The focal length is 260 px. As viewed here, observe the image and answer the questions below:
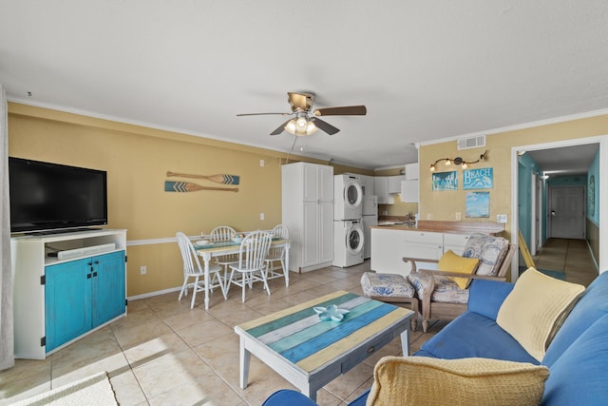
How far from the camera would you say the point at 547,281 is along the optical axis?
1550mm

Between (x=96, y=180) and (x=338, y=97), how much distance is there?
113 inches

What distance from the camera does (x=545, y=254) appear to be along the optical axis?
20.7 feet

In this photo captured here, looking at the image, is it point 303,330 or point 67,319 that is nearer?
point 303,330

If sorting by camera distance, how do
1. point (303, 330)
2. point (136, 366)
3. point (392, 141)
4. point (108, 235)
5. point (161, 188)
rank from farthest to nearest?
point (392, 141), point (161, 188), point (108, 235), point (136, 366), point (303, 330)

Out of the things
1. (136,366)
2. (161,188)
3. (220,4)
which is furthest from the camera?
(161,188)

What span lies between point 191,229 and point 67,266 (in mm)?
1706

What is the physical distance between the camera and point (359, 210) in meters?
5.82

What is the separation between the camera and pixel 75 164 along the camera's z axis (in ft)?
10.2

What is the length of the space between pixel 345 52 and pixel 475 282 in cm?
212

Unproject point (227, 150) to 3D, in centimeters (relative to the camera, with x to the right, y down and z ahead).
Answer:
(-132, -91, 448)

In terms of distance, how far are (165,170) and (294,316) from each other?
9.86 ft

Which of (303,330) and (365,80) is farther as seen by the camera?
(365,80)

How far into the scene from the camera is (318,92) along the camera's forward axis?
2.57 m

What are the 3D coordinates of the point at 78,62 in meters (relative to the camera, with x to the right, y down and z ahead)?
(-1.78, -1.11, 2.04)

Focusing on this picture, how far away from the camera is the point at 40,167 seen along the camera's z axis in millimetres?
2457

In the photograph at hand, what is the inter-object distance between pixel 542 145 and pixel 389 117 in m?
2.09

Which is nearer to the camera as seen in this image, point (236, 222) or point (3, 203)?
point (3, 203)

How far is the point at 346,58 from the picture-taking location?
1.98 meters

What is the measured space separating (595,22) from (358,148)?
11.5ft

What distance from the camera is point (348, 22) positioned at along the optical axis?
62.7 inches

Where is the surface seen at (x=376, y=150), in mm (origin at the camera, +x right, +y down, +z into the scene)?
(1453, -1045, 5176)

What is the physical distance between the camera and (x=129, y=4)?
146cm
